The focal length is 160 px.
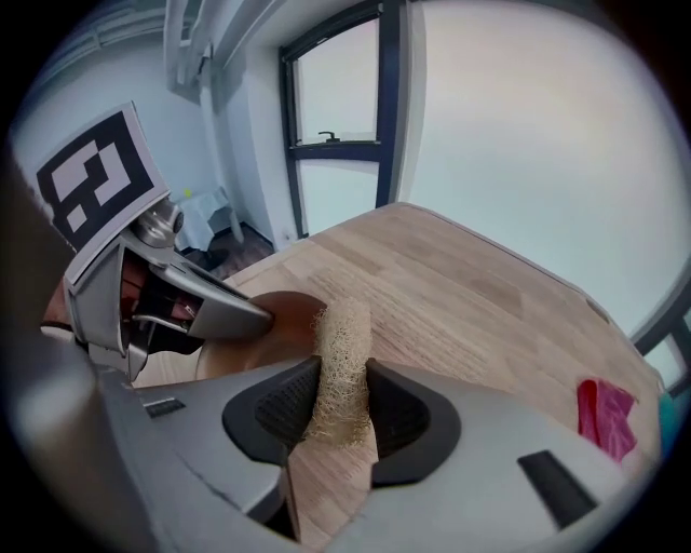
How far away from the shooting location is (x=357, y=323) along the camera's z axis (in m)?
0.106

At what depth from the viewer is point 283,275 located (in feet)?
0.732

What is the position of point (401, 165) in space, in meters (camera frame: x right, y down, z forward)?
(0.264, -0.526, 0.673)

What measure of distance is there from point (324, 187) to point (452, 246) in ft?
3.474

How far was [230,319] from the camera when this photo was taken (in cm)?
9.3

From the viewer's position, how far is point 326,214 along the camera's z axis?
1235 mm

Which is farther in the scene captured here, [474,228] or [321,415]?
[474,228]

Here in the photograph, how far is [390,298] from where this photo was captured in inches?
7.57

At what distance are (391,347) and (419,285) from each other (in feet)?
0.324

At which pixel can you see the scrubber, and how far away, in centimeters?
(343, 351), 9.5 centimeters

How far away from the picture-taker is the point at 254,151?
35.77 inches

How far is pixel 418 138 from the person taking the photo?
56.7cm

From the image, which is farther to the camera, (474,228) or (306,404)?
(474,228)

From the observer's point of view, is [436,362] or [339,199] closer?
[436,362]

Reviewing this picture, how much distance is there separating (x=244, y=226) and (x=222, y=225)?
287 mm

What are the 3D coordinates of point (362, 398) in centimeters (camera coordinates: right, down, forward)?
(1.0, 7.2, 8.2)

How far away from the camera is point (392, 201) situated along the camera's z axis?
2.538 ft

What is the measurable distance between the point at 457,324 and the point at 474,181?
68.7cm
